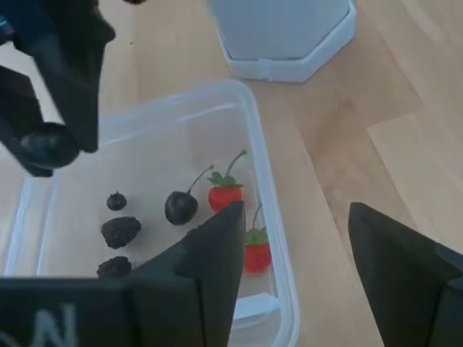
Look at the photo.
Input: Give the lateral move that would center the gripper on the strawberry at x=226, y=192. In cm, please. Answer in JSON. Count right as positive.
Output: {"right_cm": -4.0}
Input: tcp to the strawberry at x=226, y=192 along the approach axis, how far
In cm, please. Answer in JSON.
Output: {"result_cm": 11.1}
